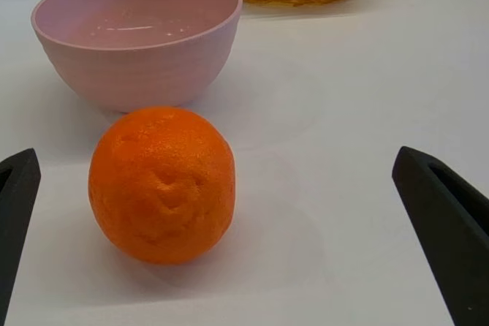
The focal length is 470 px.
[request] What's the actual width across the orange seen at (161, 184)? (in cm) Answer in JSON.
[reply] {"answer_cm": 7.0}
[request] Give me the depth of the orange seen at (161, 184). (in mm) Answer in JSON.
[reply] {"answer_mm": 208}
